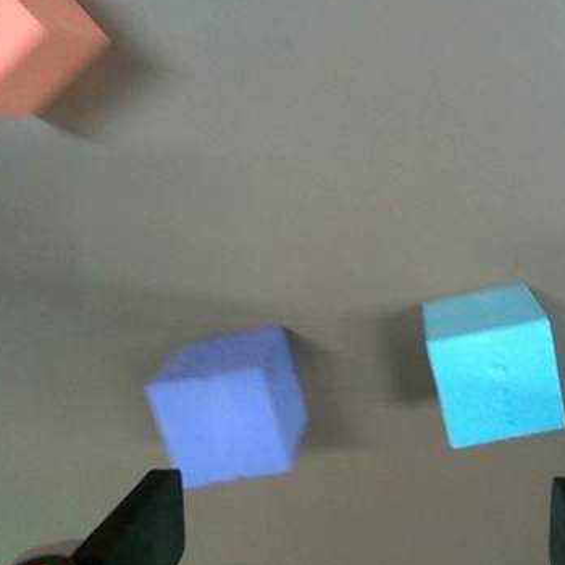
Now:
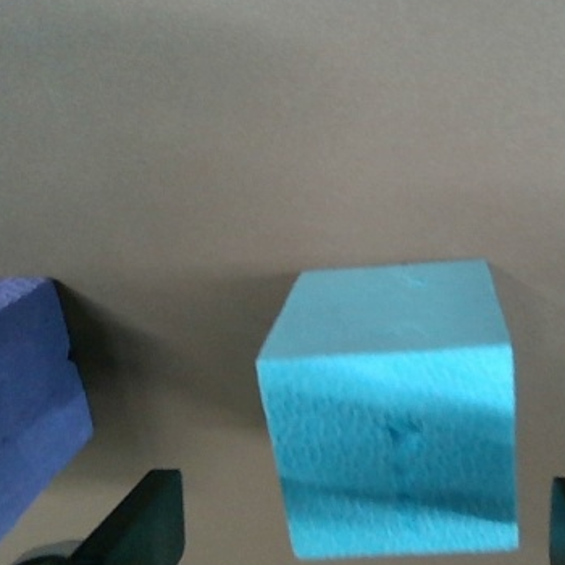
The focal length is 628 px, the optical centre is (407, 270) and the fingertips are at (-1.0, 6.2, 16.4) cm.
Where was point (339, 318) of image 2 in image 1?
[455, 320]
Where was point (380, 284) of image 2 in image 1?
[469, 302]
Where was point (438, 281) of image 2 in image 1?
[501, 296]
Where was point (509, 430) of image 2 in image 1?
[552, 363]
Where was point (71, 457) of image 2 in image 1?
[302, 431]
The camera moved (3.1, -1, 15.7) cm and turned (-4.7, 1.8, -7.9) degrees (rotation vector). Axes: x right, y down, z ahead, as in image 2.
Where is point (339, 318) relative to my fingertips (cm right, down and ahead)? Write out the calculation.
Same point in image 1: (455, 320)
Lens distortion: small
Corrected for the turn = (455, 320) rotated by (4.7, -1.8, 7.9) degrees = (431, 273)
Disparity in x = 431 − 339 = 92 px
Pixels from centre = 431 − 407 = 24 px
Depth = (focal length × move right − pixels from centre × move ahead) / disparity = (628 × 3.1 − 24 × 15.7) / 92 = (1946.8 − 376.8) / 92 = 1570 / 92 = 17.1 cm
Right of the camera = (x − centre x) × depth / focal length = (339 − 407) × 17.1 / 628 = -1.9 cm
Down from the camera = (y − centre y) × depth / focal length = (318 − 270) × 17.1 / 628 = 1.3 cm
From the fingertips = (right, down, depth) − fingertips = (-1.9, 1.3, 17.1) − (-1.0, 6.2, 16.4) = (-0.9, -4.9, 0.7) cm
Between the fingers? no
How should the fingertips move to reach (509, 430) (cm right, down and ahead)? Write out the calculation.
Same point in image 1: (552, 363)
Lens distortion: small
Corrected for the turn = (552, 363) rotated by (4.7, -1.8, 7.9) degrees = (520, 328)
Disparity in y = 328 − 430 = -102 px
Pixels from centre = 328 − 270 = 58 px
Depth = (focal length × move down − pixels from centre × move ahead) / disparity = (628 × (-1) − 58 × 15.7) / (-102) = (-628 − 910.6) / (-102) = -1538.6 / (-102) = 15.1 cm
Right of the camera = (x − centre x) × depth / focal length = (509 − 407) × 15.1 / 628 = 2.5 cm
Down from the camera = (y − centre y) × depth / focal length = (430 − 270) × 15.1 / 628 = 3.8 cm
From the fingertips = (right, down, depth) − fingertips = (2.5, 3.8, 15.1) − (-1.0, 6.2, 16.4) = (3.5, -2.4, -1.3) cm
Between the fingers? no
